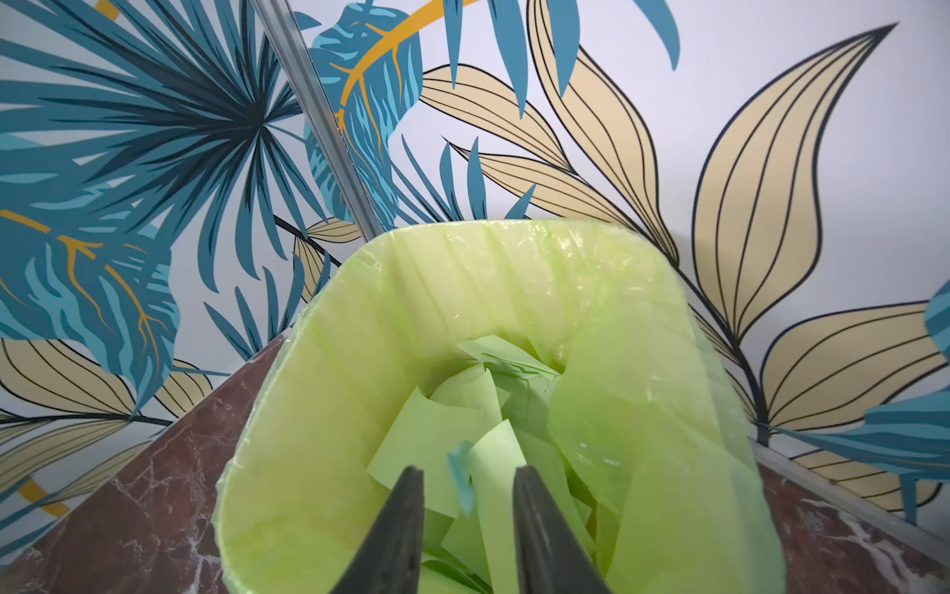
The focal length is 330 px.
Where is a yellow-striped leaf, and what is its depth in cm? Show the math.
Location: (757, 227)
Endpoints: (726, 320), (809, 57)
Span in the image = √((809 - 726)² + (320 - 57)²) = 276 px
Actual span ≈ 19.5 cm
Distance from the camera = focal length · actual span / span in the image = 330 · 19.5 / 276 = 23.3 cm
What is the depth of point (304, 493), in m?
0.18
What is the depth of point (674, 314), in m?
0.16
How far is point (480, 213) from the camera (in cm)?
44.6
